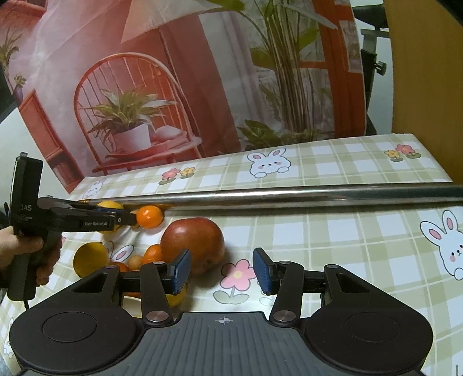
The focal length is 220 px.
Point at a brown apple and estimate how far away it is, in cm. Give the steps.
Location: (200, 235)
Edges: (166, 228), (222, 258)
Size in pixels = sqrt((222 - 166)**2 + (258 - 228)**2) = 64 px
True size ~ 6.8 cm
Distance = focal length * true size / size in pixels = 220 * 6.8 / 64 = 23.4 cm
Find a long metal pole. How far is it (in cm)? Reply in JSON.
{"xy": [401, 193], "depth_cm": 19.9}
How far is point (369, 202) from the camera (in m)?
0.220
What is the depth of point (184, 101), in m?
0.553
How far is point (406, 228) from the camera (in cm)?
18.7
